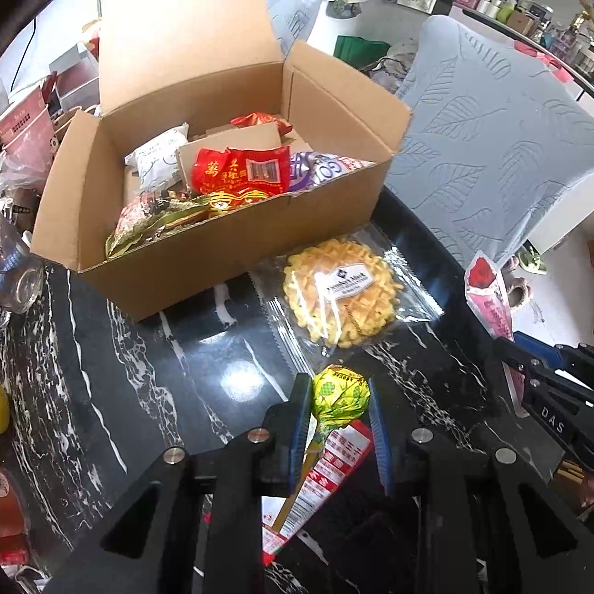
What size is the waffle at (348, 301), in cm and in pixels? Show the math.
Physical size ≈ 8.1 cm
Endpoints: (320, 243), (366, 338)
Size in the image = sqrt((366 - 320)^2 + (338 - 243)^2) = 106 px
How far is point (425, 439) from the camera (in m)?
0.076
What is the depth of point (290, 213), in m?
0.174
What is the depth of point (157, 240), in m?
0.130
